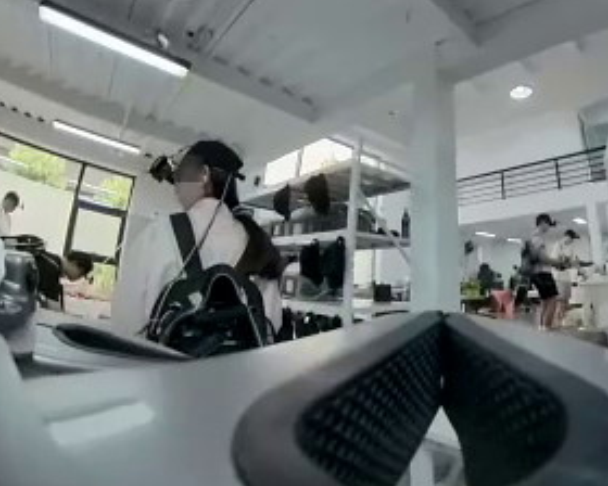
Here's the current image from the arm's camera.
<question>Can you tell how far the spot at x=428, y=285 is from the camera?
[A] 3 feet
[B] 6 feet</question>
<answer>[B] 6 feet</answer>
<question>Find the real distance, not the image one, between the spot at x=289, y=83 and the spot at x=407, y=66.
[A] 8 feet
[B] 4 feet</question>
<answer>[B] 4 feet</answer>
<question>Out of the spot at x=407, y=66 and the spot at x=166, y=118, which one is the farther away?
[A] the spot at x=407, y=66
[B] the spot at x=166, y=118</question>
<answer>[B] the spot at x=166, y=118</answer>
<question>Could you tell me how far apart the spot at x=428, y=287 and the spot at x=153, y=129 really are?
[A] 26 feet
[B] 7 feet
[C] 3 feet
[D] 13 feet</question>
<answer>[D] 13 feet</answer>
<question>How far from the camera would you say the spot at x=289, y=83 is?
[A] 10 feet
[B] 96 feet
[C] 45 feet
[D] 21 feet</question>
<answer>[A] 10 feet</answer>
